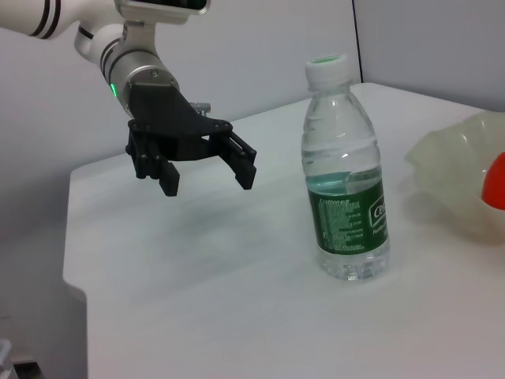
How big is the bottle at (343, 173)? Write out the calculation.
Physical size: about 17.9 cm
Opposite edges: (324, 58), (361, 278)
Apparent size = sqrt((361 - 324)^2 + (278 - 58)^2) = 223 px
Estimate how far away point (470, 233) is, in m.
0.424
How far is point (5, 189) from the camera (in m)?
0.827
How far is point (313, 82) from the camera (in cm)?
34.1
